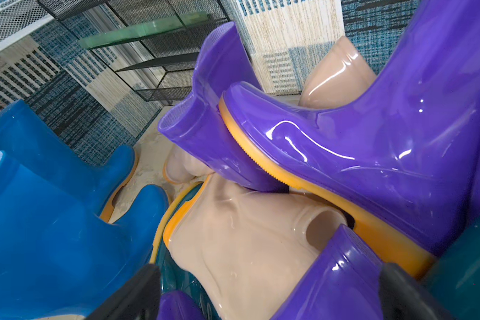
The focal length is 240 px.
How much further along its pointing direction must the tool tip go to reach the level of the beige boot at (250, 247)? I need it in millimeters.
139 millimeters
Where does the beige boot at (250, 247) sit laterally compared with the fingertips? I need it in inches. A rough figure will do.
left: 1 inch
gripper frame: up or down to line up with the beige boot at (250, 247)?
down
